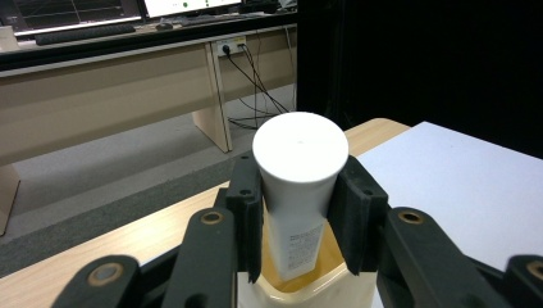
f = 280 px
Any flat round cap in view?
Yes
